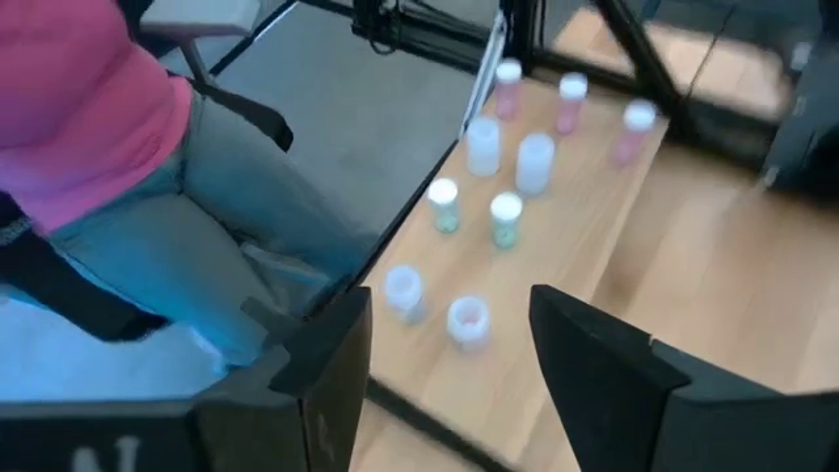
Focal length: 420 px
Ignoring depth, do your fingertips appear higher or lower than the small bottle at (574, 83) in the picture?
In the picture, the fingertips appear lower than the small bottle at (574, 83).
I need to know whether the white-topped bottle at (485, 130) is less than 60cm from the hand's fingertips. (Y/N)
Y
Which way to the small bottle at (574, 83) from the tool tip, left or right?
right
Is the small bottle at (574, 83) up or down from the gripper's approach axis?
The gripper should go up.
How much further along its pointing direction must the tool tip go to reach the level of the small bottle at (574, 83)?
The small bottle at (574, 83): 35.8cm.
